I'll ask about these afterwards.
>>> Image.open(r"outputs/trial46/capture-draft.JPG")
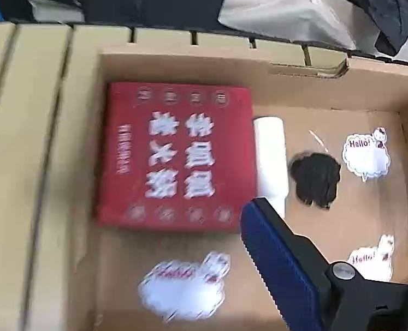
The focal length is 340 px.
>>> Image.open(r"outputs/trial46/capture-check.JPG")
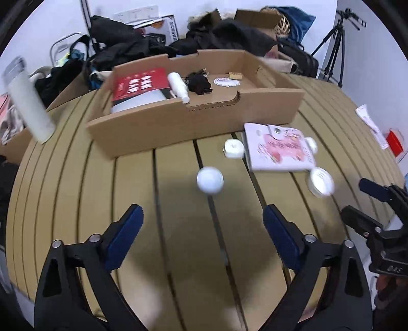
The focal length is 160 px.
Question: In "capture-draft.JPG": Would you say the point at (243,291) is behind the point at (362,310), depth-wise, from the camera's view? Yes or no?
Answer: yes

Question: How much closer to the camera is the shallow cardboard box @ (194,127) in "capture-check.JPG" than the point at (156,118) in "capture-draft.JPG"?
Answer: 3.3 cm

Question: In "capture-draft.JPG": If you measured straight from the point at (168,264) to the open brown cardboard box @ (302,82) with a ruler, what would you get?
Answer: roughly 17.3 cm

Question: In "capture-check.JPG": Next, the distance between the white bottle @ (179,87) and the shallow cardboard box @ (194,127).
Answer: roughly 11.7 cm

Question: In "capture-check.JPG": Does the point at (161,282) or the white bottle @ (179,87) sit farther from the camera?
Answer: the white bottle @ (179,87)

